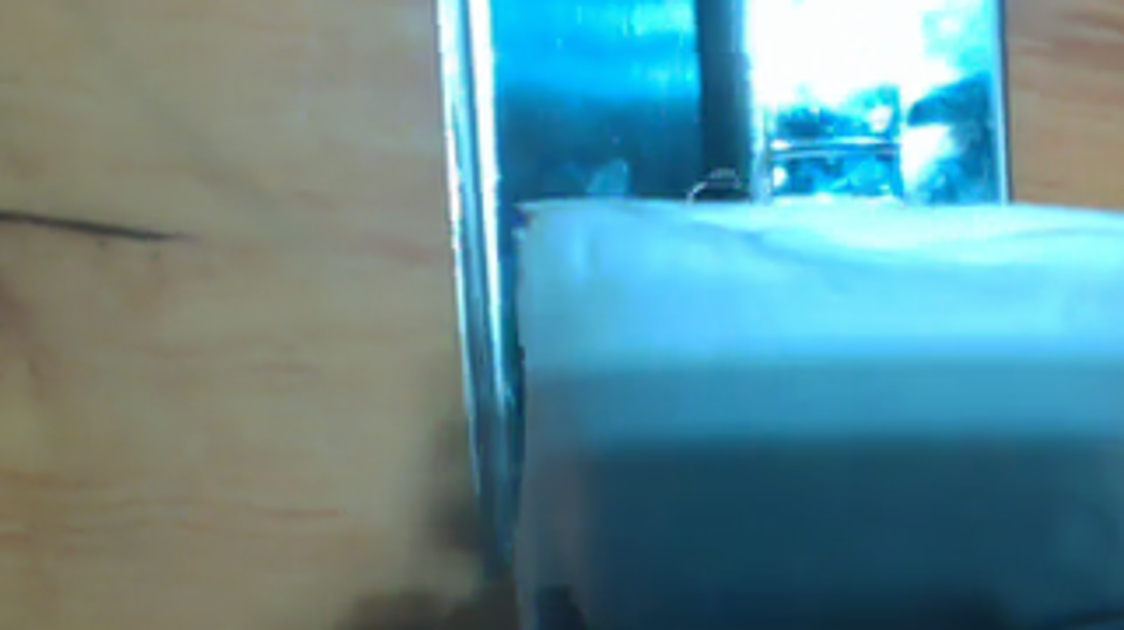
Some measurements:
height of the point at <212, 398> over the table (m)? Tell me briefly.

Its height is 0.000 meters.

